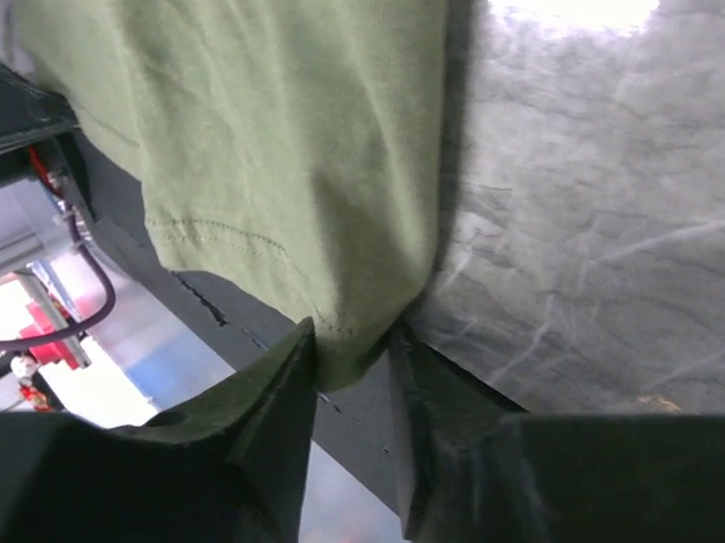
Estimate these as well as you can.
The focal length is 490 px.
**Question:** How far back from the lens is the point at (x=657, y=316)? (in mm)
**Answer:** The point at (x=657, y=316) sits about 86 mm away.

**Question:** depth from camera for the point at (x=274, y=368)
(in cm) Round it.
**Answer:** 10 cm from the camera.

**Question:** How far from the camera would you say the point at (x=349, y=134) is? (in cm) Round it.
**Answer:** Depth: 11 cm.

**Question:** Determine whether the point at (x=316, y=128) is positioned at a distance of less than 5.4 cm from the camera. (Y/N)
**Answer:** N

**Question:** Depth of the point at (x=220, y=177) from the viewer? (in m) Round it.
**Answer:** Its depth is about 0.16 m.

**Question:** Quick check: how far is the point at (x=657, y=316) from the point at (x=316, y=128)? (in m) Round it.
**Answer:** 0.08 m or so.

